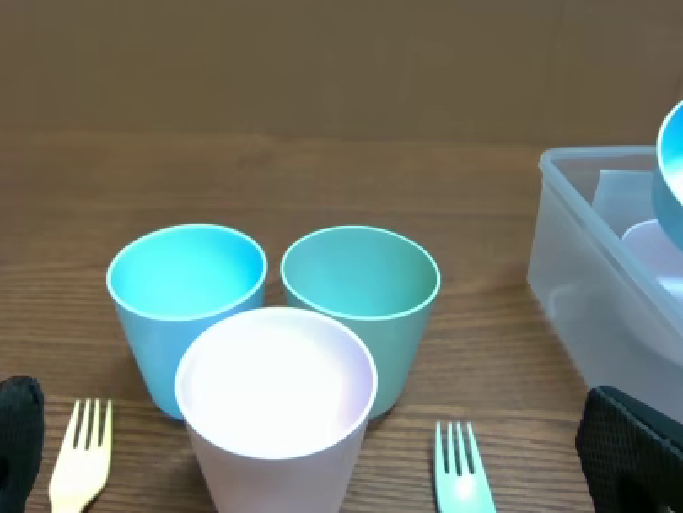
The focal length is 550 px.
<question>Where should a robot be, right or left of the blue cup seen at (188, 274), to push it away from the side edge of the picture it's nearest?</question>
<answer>left</answer>
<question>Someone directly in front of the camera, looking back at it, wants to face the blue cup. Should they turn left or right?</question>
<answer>right</answer>
